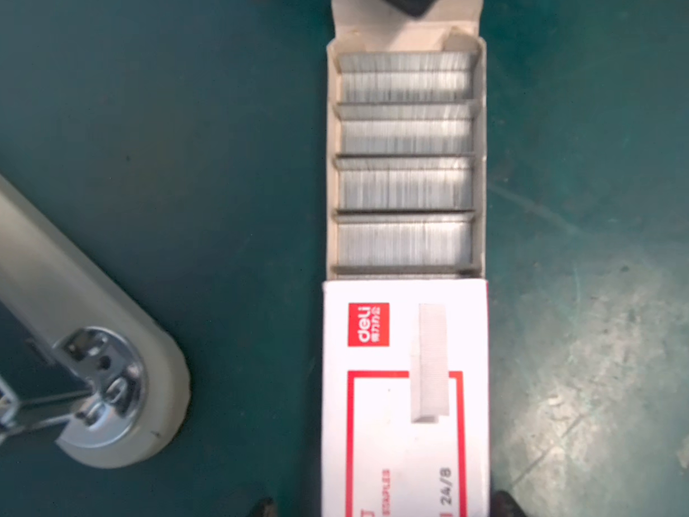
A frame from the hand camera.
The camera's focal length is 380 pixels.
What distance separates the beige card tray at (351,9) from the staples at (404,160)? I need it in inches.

1.5

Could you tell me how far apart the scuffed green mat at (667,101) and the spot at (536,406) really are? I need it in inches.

3.2

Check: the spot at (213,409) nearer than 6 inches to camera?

yes

